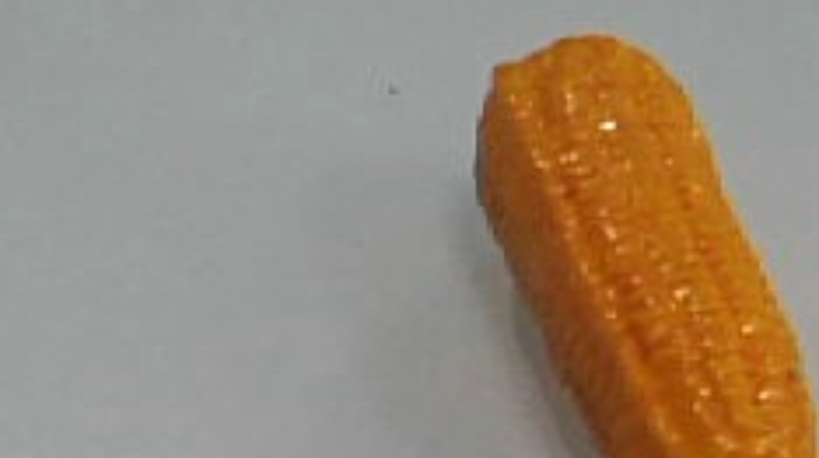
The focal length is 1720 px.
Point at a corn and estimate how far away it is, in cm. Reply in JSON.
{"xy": [628, 249], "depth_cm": 31.1}
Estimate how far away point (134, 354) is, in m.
0.348
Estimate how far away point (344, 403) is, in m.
0.338
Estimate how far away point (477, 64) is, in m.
0.431
